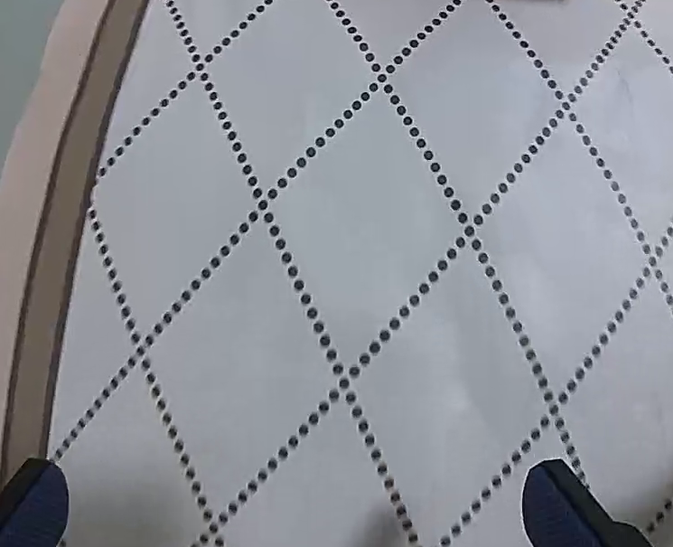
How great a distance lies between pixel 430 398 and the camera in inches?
6.46

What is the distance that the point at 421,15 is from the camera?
0.192 metres

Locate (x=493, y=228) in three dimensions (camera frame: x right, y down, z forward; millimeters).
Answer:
(51, -15, 174)

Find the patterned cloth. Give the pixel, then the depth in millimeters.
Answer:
(378, 231), 176 millimeters

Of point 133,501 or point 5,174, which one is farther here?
point 5,174

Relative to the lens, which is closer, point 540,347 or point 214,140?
point 540,347

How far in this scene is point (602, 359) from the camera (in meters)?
0.163

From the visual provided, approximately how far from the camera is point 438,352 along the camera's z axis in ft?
0.548

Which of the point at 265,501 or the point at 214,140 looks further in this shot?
the point at 214,140

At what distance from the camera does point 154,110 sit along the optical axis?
0.190 metres

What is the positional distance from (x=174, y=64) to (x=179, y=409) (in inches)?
4.95

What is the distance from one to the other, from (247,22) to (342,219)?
8.9 cm

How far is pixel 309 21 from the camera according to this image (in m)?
0.194

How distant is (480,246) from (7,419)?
0.571 feet

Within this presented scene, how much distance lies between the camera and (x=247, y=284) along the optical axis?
0.175 metres

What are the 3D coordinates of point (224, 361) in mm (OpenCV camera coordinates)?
(-35, 27, 170)

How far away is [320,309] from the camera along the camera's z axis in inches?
6.75

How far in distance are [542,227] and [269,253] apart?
0.089m
